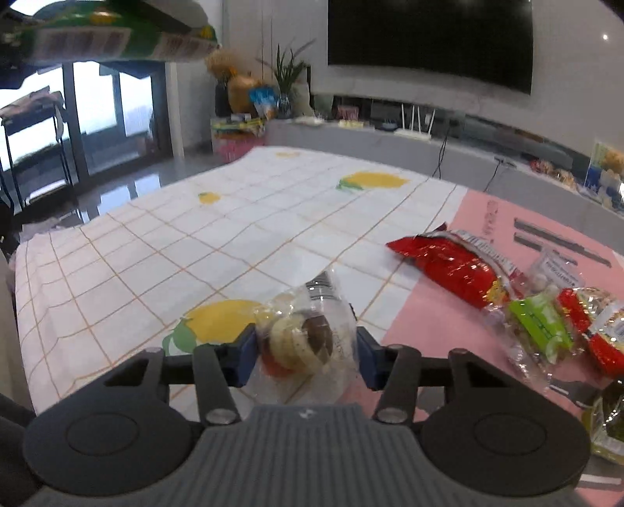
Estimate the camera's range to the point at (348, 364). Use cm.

11 cm

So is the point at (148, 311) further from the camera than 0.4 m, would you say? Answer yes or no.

No

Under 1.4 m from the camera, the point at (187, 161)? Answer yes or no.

No

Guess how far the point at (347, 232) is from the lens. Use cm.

28 cm

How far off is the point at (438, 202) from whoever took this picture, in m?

0.35 m

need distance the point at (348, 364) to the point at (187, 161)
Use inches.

94 in

